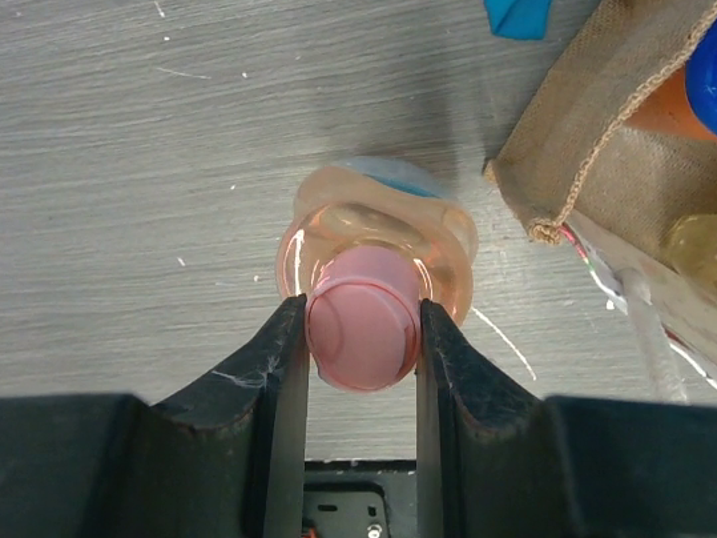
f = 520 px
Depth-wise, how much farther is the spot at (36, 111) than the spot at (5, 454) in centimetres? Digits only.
32.8
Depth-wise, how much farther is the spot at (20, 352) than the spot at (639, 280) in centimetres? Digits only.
23.6
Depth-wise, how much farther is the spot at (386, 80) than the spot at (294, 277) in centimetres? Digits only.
14.0
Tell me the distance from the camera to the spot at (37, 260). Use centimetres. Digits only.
39.9
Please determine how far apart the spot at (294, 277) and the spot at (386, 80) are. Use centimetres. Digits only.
18.7
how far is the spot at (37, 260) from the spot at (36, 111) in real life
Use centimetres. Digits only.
11.2
